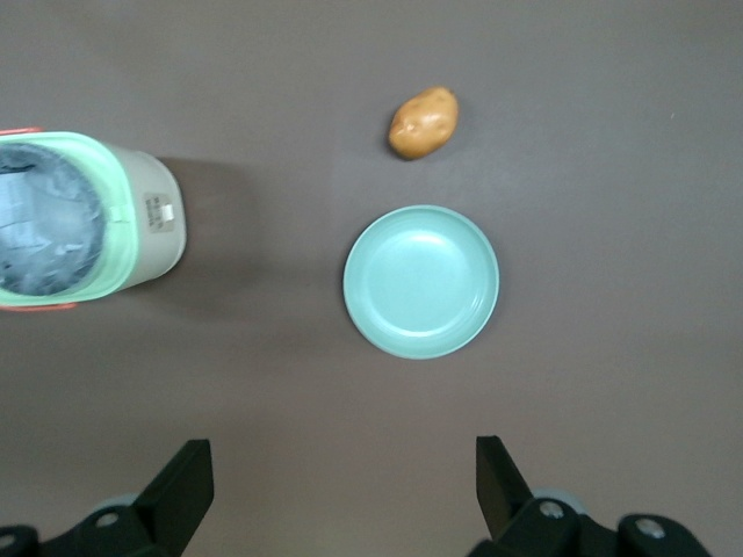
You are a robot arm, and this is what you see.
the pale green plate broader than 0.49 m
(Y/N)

N

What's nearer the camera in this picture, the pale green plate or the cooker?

the cooker

